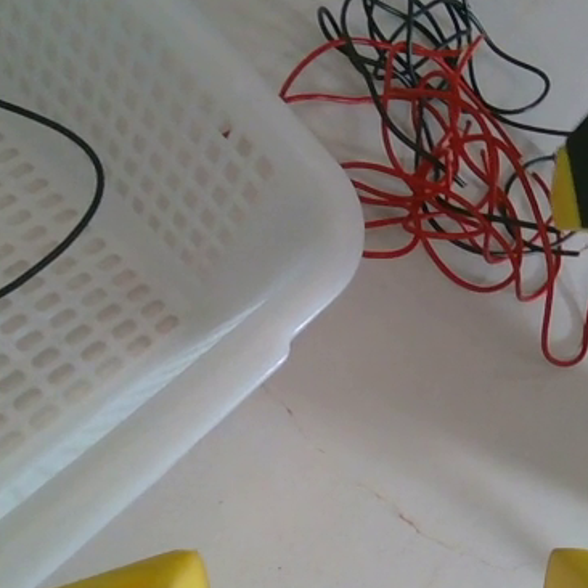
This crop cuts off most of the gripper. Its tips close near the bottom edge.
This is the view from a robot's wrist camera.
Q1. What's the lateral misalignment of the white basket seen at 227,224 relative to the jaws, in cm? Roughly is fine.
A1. 6 centimetres left

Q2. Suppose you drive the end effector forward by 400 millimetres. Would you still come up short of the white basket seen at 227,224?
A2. no

